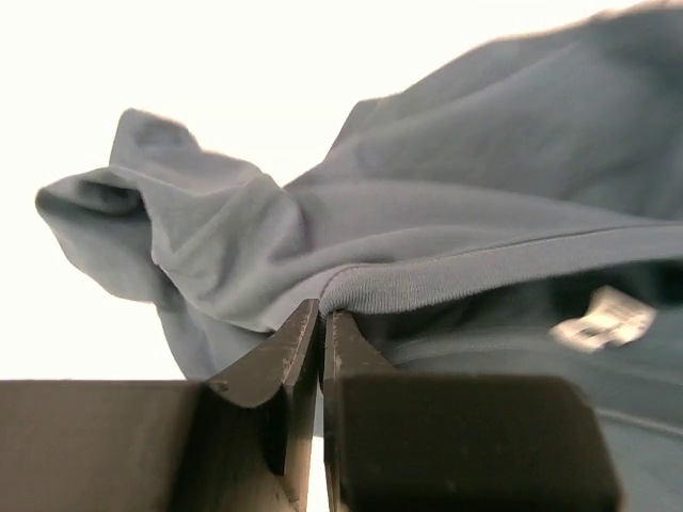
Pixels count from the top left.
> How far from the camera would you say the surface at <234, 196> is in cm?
21.7 centimetres or so.
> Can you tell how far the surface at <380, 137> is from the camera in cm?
23.7 centimetres.
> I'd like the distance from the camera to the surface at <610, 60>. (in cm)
Depth: 22.2 centimetres.
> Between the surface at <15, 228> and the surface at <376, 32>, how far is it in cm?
It comes to 29.0 centimetres.
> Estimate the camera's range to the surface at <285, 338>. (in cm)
10.8 centimetres from the camera.
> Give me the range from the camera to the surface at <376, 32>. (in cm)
Looks like 25.2 centimetres.
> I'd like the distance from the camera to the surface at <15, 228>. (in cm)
30.4 centimetres.
